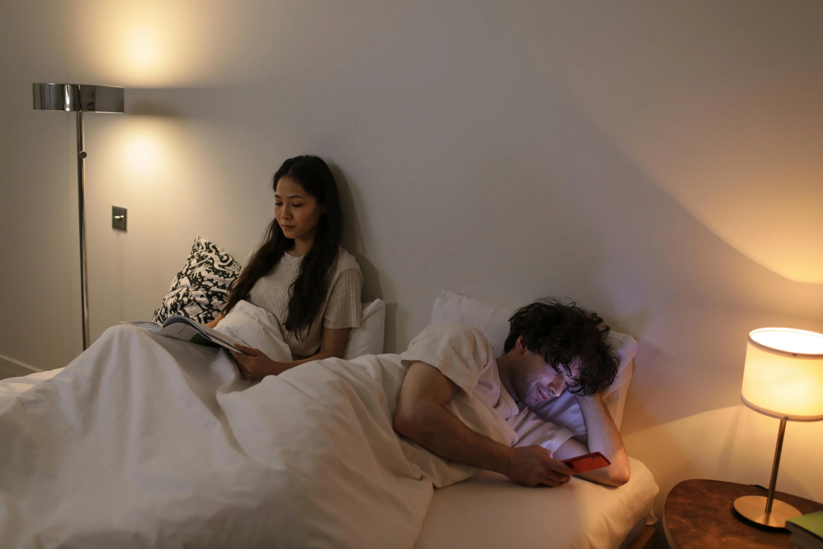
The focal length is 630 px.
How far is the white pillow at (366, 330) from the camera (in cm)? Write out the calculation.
Opposite edges: (377, 298), (362, 355)
Real size ≈ 20.6 cm
Apparent size = √((377 − 362)² + (355 − 298)²) = 59 px
Depth = focal length × real size ÷ apparent size = 630 × 20.6 ÷ 59 = 220.0 cm
